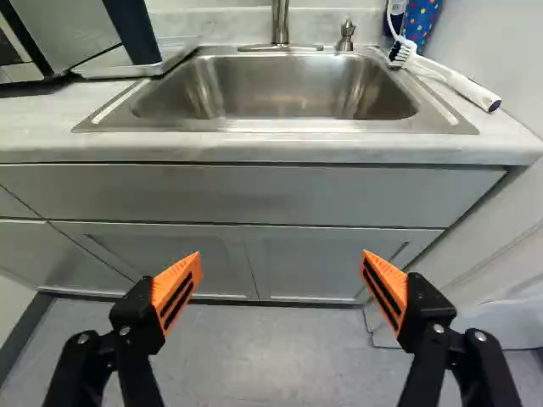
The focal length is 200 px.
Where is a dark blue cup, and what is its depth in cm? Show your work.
Position in the image: (136, 30)
Endpoints: (119, 36), (150, 22)
Span in pixels = √((150 − 119)² + (36 − 22)²) = 34 px
True span ≈ 7.6 cm
Depth = focal length × true span / span in pixels = 200 × 7.6 / 34 = 44.7 cm
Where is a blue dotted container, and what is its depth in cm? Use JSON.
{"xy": [422, 20], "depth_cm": 50.6}
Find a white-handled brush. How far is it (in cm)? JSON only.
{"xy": [456, 82], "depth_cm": 38.5}
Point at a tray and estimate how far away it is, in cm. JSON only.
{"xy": [173, 58], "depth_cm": 51.5}
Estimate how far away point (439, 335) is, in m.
0.100
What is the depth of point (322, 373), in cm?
81.0
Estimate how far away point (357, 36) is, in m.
0.646
